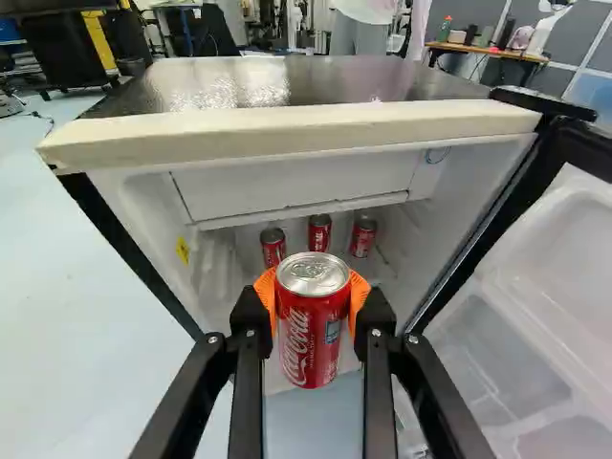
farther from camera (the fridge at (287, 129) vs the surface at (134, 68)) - the surface at (134, 68)
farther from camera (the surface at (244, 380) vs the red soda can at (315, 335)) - the red soda can at (315, 335)
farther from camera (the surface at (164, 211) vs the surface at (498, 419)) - the surface at (498, 419)
